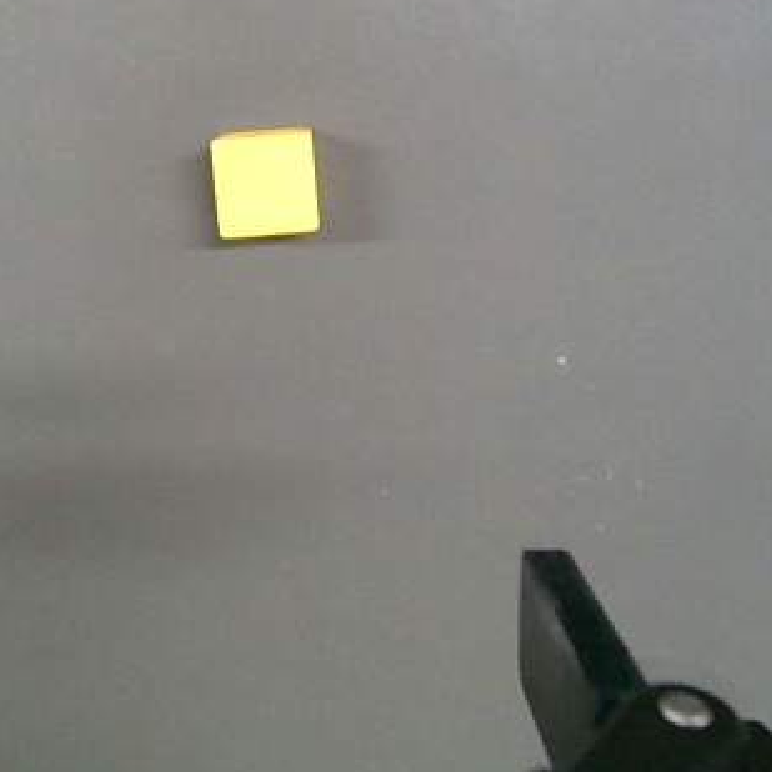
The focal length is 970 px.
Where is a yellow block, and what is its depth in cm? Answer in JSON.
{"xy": [266, 188], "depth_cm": 47.7}
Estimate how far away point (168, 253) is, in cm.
53.8
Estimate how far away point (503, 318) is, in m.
0.540
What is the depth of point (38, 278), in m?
0.542
